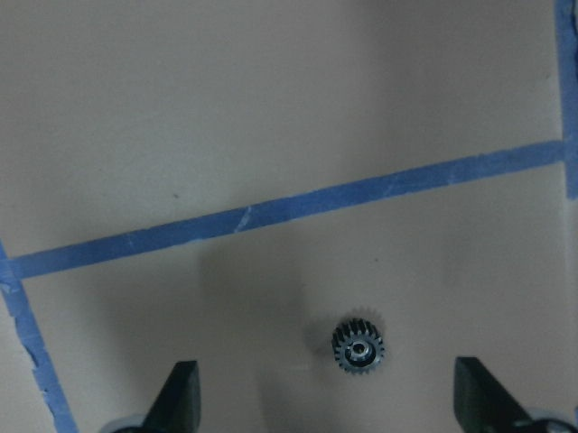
Query: Would you say pixel (77,225) lies more than 70 mm from where the camera is? Reply YES or NO.
Result: YES.
Query: What's the distance to pixel (277,165) from the camera position? No need to be exact.
Result: Around 169 mm.
Query: Between pixel (261,32) and pixel (426,376), what's closest to the camera?
Result: The closer one is pixel (261,32).
Query: Camera distance of pixel (234,341)? No need to be exact.
Result: Depth: 187 mm.
Query: Let me know whether pixel (34,211) is farther from the camera than 92 mm. Reply YES or NO.
Result: YES.
Query: Camera distance of pixel (316,193)? No need to be exact.
Result: The depth is 172 mm.
